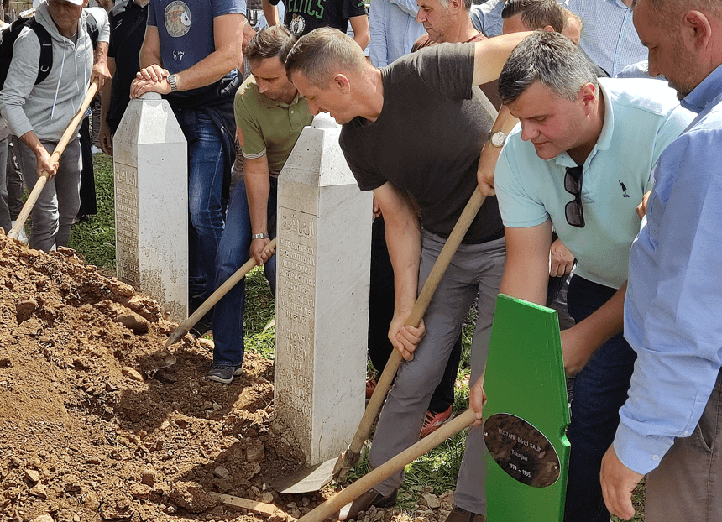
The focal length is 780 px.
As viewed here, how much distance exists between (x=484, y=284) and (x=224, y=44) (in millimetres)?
2543

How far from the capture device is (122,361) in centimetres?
448

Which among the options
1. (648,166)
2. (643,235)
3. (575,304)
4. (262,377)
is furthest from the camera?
(262,377)

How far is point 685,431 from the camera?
186cm

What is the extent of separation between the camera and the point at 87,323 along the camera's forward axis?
4623 millimetres

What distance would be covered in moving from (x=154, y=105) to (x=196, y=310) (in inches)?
52.1

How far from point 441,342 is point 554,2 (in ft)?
6.12

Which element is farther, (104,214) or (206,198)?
(104,214)

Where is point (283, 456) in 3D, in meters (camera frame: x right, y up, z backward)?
(-0.38, -0.95, -3.82)

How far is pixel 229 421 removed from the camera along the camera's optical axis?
402cm

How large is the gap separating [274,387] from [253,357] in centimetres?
103

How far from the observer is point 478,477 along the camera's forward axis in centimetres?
318

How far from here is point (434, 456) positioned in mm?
3984

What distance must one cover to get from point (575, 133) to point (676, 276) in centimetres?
76

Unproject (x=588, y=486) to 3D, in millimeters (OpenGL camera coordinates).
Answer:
(809, -803, -2802)

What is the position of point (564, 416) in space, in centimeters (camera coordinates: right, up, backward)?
(57, -43, -219)

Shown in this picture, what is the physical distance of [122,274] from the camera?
5244 millimetres

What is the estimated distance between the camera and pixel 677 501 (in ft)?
6.70

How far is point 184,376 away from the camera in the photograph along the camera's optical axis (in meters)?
4.53

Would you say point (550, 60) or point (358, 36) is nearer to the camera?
point (550, 60)

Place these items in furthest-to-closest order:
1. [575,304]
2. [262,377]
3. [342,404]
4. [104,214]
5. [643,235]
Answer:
[104,214] → [262,377] → [342,404] → [575,304] → [643,235]

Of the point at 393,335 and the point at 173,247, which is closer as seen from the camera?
the point at 393,335

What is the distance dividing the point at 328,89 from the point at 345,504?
1.62 metres
